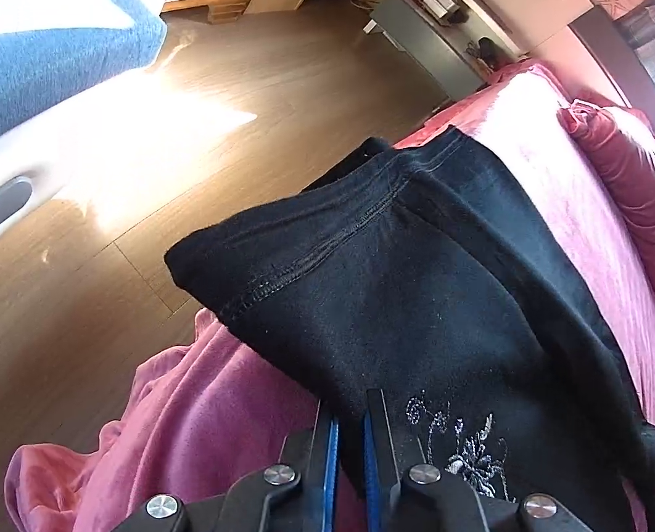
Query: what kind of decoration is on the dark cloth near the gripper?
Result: a light floral design
Query: Tell me the distance from the viewpoint to pixel (319, 0). Measure in centimeters. Answer in JSON.
Result: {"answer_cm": 140.3}
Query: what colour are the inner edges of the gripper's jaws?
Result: blue
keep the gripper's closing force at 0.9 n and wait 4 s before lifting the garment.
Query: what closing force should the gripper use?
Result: the gripper should close with a force of 0.9 n.
Query: What is the distance between the camera and the wooden floor located at (248, 65)? Measure in centimeters. Answer in JSON.
Result: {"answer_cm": 96.3}
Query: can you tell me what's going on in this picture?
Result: a gripper is at a piece of black clothing lying over a pink-covered bed, with a sunlit wooden floor beside it.
